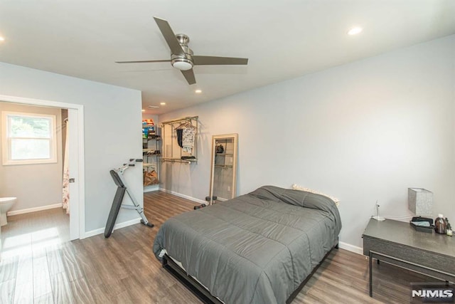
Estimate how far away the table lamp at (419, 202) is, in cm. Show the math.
Edges: (420, 188), (420, 216)
Real size ≈ 30.9 cm
Size in pixels = 216 − 188 = 28 px
Focal length ≈ 190 px
Distance from the camera = focal length × real size ÷ size in pixels = 190 × 30.9 ÷ 28 = 209.7 cm
